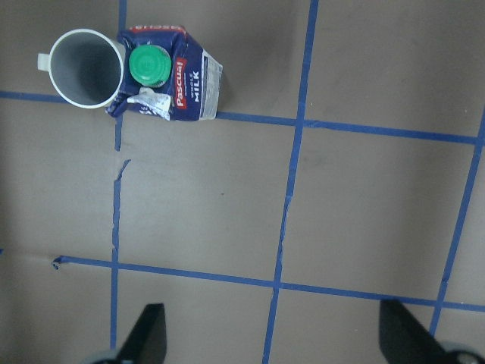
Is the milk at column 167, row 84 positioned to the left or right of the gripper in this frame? Left.
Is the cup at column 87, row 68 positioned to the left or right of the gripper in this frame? Left.
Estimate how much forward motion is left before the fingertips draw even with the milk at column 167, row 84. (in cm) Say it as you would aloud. Thirteen centimetres.
